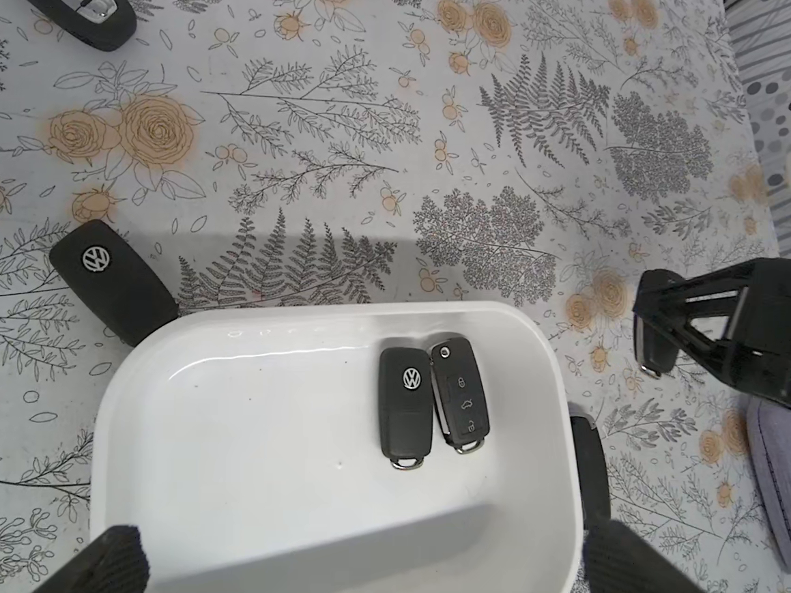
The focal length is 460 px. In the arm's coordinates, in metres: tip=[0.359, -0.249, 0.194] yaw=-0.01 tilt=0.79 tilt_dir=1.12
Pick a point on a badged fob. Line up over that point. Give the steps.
Badged fob: at (405, 404)
Going straight down, the gripper lands at: (229, 449)
Error right in the image ~ 0.102 m
Error up in the image ~ 0.022 m
Image right, in the arm's axes = (cos(yaw), sin(yaw)) = (cos(-0.01), sin(-0.01)) = (1.000, -0.010)
Image up, in the arm's axes = (-sin(yaw), cos(yaw)) = (0.010, 1.000)
Move = error right * image right + error up * image up = 0.102 * (1.000, -0.010) + 0.022 * (0.010, 1.000) = (0.102, 0.021) m
Target = tip + move = (0.359, -0.249) + (0.102, 0.021) = (0.461, -0.228) m
Length of the move = sqrt(0.102**2 + 0.021**2) = 0.104 m
Lined up before the move (within 0.02 m)? 0.104 >= 0.02, so no
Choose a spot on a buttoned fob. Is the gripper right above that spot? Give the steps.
Buttoned fob: at (458, 392)
Going straight down, the gripper lands at: (229, 449)
Error right in the image ~ 0.141 m
Error up in the image ~ 0.028 m
Image right, in the arm's axes = (cos(yaw), sin(yaw)) = (cos(-0.01), sin(-0.01)) = (1.000, -0.010)
Image up, in the arm's axes = (-sin(yaw), cos(yaw)) = (0.010, 1.000)
Move = error right * image right + error up * image up = 0.141 * (1.000, -0.010) + 0.028 * (0.010, 1.000) = (0.141, 0.027) m
Target = tip + move = (0.359, -0.249) + (0.141, 0.027) = (0.500, -0.222) m
Length of the move = sqrt(0.141**2 + 0.027**2) = 0.144 m
Lined up (within 0.02 m)? 0.144 >= 0.02, so no
